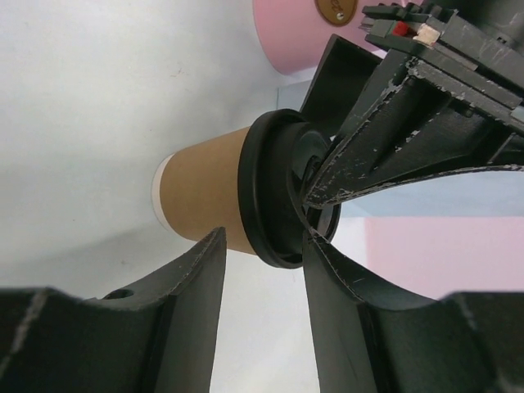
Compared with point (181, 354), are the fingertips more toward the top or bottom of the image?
The fingertips are nearer the top of the image than point (181, 354).
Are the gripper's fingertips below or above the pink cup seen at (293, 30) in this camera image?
In the camera image, the gripper's fingertips are below the pink cup seen at (293, 30).
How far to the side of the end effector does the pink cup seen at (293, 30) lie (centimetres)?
About 2.8 cm to the right.
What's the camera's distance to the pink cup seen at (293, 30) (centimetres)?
31.1 cm, roughly.
